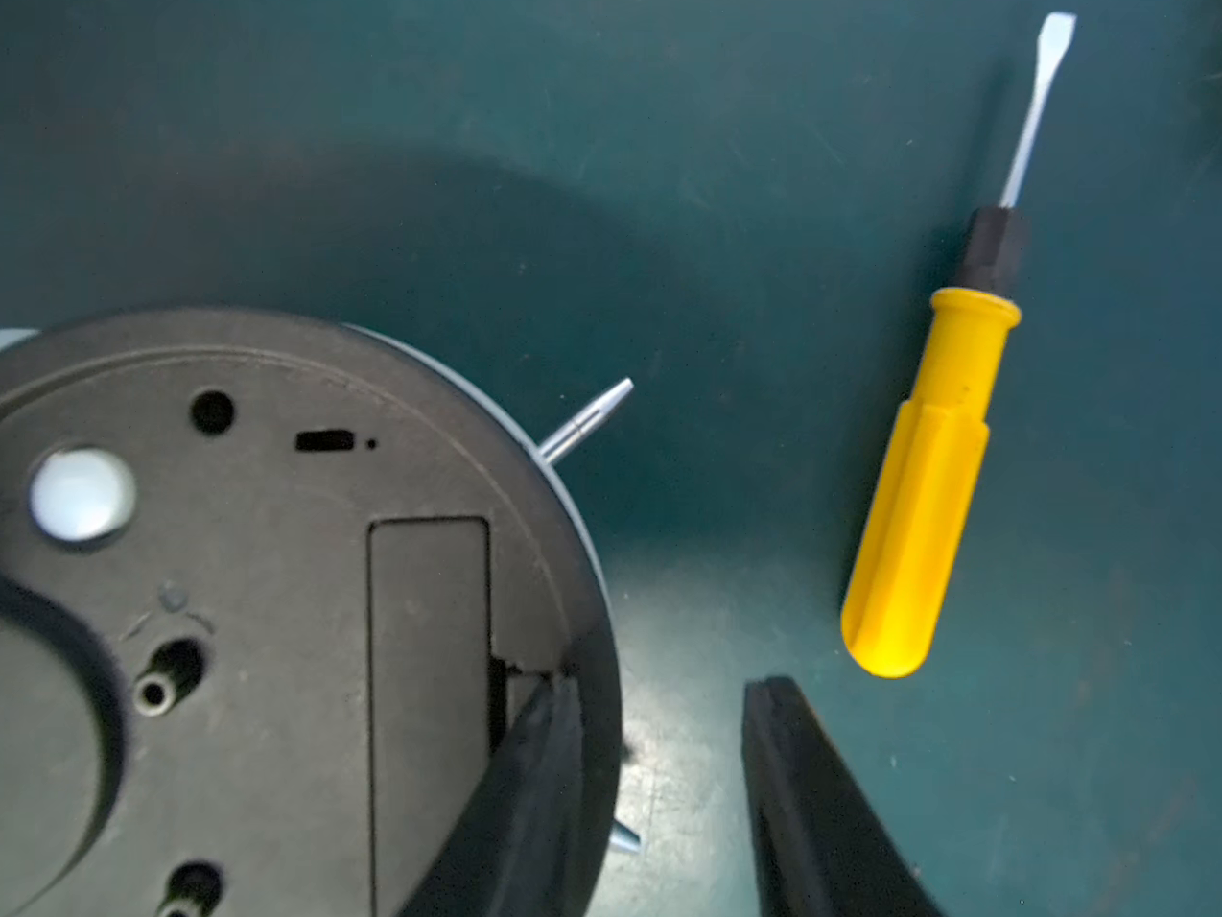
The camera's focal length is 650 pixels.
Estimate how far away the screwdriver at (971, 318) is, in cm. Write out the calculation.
True size ≈ 15.0 cm
Edges: (874, 673), (1056, 13)
Size in pixels = √((1056 − 874)² + (673 − 13)²) = 685 px
Distance = focal length × true size / size in pixels = 650 × 15.0 / 685 = 14.2 cm
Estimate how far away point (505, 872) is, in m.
0.067
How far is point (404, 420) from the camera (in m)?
0.100
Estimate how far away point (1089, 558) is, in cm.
15.8
